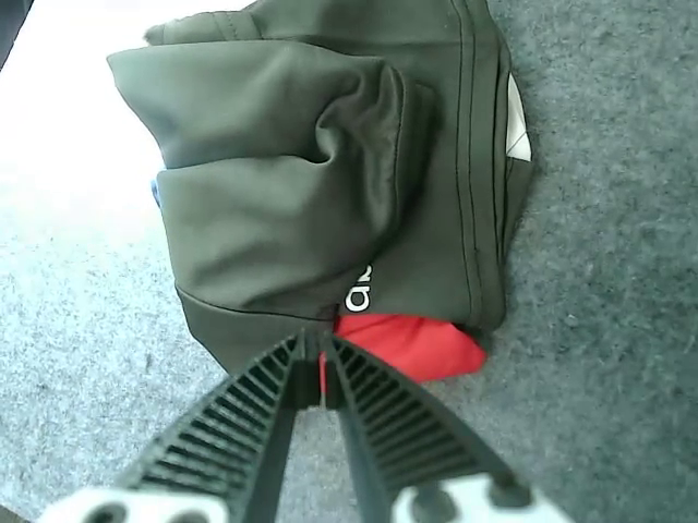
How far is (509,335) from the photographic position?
265 mm

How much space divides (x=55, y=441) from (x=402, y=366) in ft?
0.774

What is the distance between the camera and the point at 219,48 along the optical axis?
9.09 inches

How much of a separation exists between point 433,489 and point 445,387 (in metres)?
0.197

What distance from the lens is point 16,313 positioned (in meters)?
0.349

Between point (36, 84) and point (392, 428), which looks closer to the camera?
point (392, 428)

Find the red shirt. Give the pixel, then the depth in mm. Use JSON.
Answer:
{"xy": [410, 343], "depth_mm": 251}

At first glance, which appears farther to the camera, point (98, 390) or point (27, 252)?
point (27, 252)

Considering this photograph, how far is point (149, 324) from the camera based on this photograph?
1.053 ft

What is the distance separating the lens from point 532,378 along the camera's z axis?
257mm

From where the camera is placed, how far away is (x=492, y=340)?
0.874 ft

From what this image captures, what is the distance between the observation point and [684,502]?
0.751ft

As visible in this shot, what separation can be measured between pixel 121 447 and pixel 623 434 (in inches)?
11.17

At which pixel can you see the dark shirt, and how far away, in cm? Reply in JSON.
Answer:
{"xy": [327, 165], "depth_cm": 21.6}

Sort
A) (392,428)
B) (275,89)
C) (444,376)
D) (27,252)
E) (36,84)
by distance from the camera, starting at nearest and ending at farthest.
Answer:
(392,428), (275,89), (444,376), (27,252), (36,84)

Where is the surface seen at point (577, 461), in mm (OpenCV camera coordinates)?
(114, 98, 244)

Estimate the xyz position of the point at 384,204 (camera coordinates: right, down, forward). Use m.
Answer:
(0.018, -0.028, 0.236)

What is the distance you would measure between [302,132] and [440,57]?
0.263 feet

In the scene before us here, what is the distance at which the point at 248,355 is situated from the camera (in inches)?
9.95
